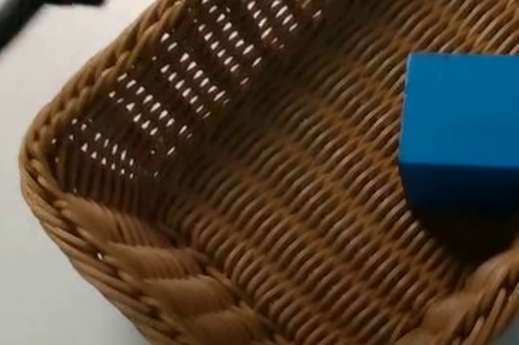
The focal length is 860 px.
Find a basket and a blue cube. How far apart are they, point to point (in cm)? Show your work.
Basket: at (211, 174), depth: about 40.1 cm
Blue cube: at (465, 113), depth: about 33.8 cm
Gap across the image: about 11.4 cm
Depth gap = 40.1 - 33.8 = 6.3 cm
Total distance = sqrt(gap across the image^2 + depth gap^2) = sqrt(11.4^2 + 6.3^2) = 13.0 cm
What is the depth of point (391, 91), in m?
0.404
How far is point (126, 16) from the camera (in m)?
0.438
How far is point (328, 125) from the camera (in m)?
0.403
